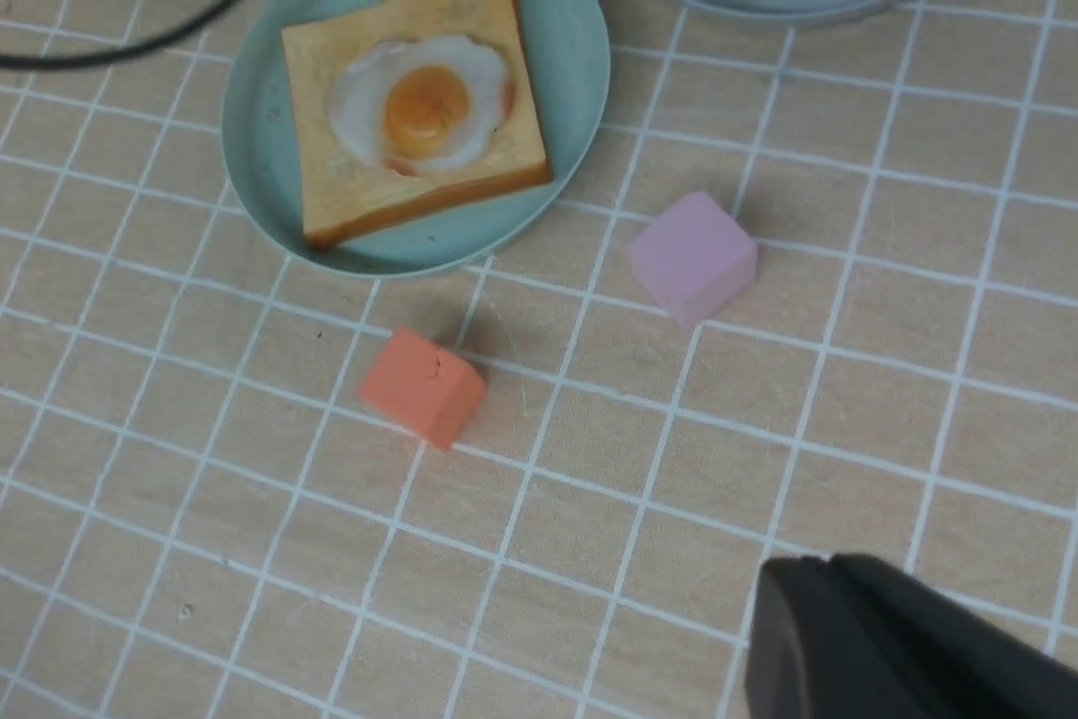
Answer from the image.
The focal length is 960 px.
If I drag the pink cube near (693, 252) straight away from the orange cube near (424, 388), which way does it move in the image, left or right?
A. right
B. left

A

If someone pokes the right side of the orange cube near (424, 388) from the camera's perspective, does it slide closer or farther with respect to the pink cube near (693, 252)?
A. closer
B. farther

B

